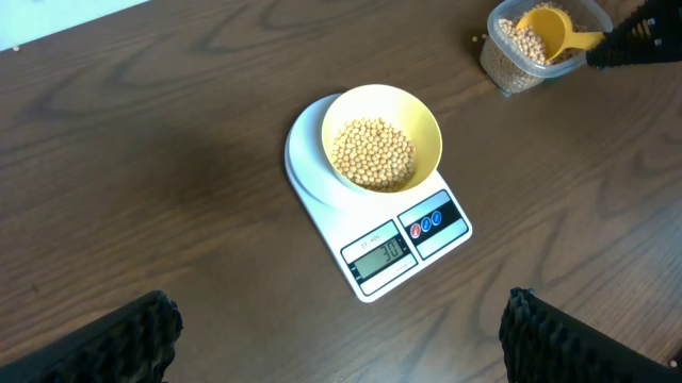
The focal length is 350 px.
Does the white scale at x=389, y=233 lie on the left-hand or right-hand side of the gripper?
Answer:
Right, judging by the image.
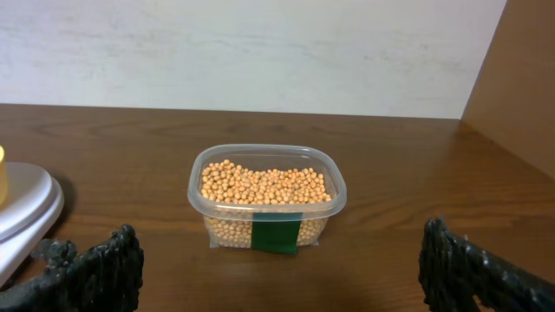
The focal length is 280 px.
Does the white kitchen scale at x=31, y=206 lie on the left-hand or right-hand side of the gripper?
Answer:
Left, judging by the image.
